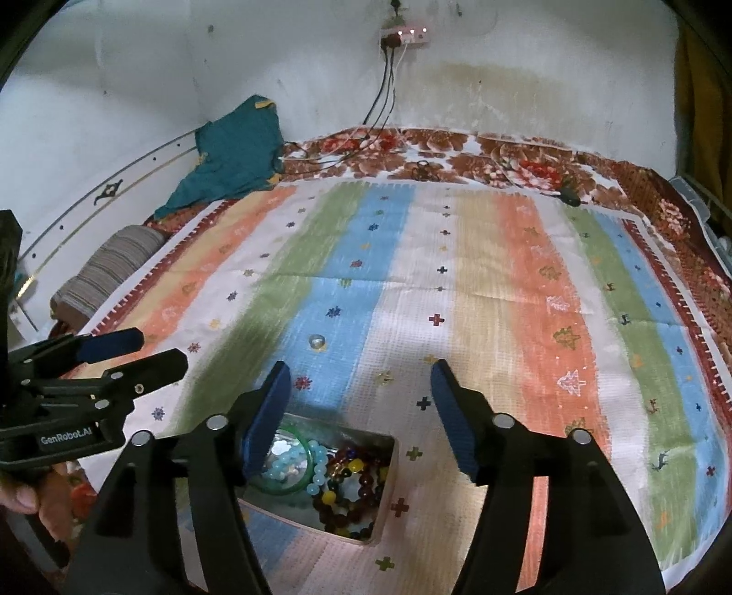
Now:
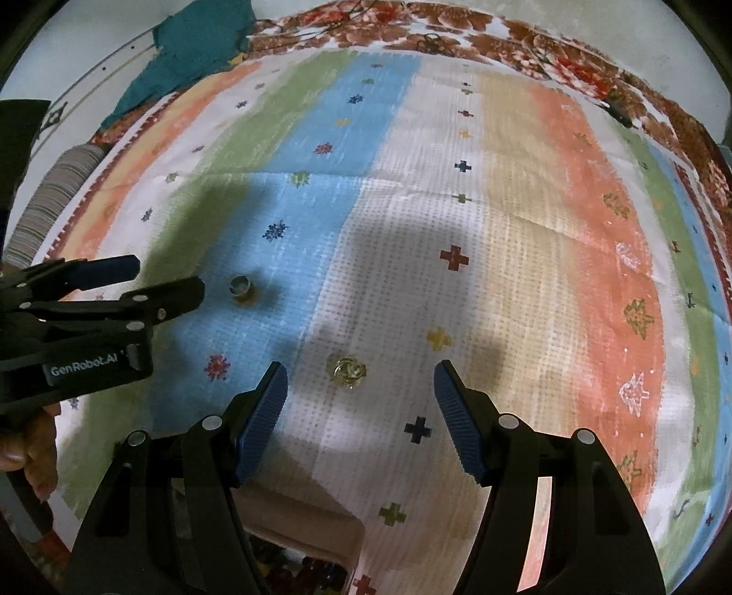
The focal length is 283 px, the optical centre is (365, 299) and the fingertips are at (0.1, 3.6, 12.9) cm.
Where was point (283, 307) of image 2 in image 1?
[343, 351]
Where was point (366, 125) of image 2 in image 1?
[381, 247]
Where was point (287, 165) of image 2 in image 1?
[334, 274]
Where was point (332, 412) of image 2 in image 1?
[375, 399]
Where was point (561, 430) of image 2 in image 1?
[511, 405]
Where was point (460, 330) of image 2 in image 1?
[442, 355]
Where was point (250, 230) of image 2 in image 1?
[317, 311]
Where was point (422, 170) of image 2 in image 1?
[417, 275]
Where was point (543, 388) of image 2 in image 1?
[495, 381]
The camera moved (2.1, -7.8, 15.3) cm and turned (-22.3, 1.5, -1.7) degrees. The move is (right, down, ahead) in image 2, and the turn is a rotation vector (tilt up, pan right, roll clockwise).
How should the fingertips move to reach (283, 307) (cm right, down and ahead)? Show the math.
Same point in image 1: (343, 351)
Lens distortion: small
With the camera's turn undone = (343, 351) rotated by (22.3, -1.5, 1.7) degrees = (335, 239)
Shift in y = 239 − 307 = -68 px
Pixels from centre = 239 − 299 = -60 px
Depth = (focal length × move down − pixels from centre × move ahead) ÷ shift = (283 × (-7.8) − (-60) × 15.3) ÷ (-68) = (-2207.4 − (-918)) ÷ (-68) = -1289.4 ÷ (-68) = 19.0 cm
Right of the camera ≈ -5.7 cm
Down from the camera ≈ 0.6 cm
From the fingertips = (right, down, depth) − fingertips = (-5.7, 0.6, 19.0) − (0.1, 3.6, 12.9) = (-5.8, -3.0, 6.1) cm
Would closing now pinch that exact spot? no
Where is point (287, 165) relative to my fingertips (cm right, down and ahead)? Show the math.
Same point in image 1: (334, 274)
Lens distortion: too large to triangulate
Depth ≈ 25.2 cm
Right of the camera ≈ -7.8 cm
Down from the camera ≈ -13.3 cm
From the fingertips = (right, down, depth) − fingertips = (-7.8, -13.3, 25.2) − (0.1, 3.6, 12.9) = (-7.9, -16.9, 12.3) cm
Would closing now pinch that exact spot? no
